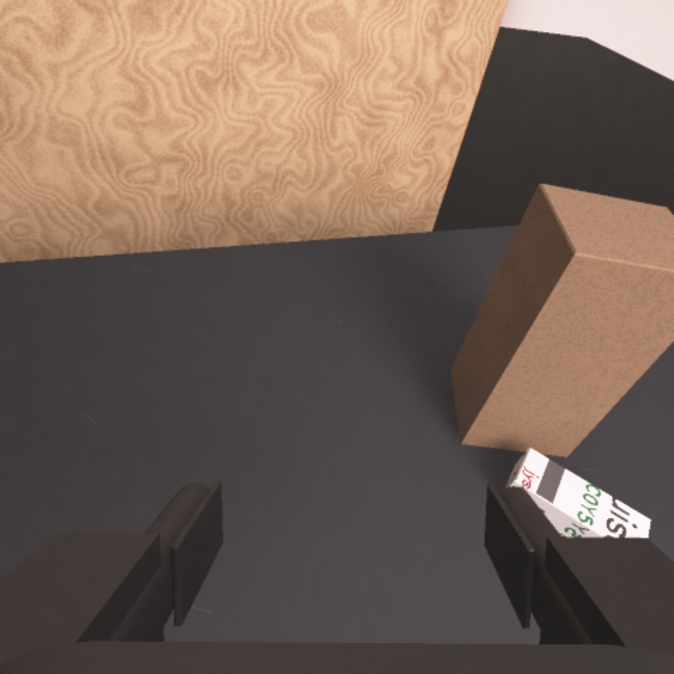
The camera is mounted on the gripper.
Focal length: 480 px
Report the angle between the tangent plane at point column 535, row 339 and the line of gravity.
About 0°.
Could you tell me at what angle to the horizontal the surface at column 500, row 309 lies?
About 90°.
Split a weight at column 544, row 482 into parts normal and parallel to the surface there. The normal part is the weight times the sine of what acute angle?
About 90°.
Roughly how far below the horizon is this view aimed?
About 45°.
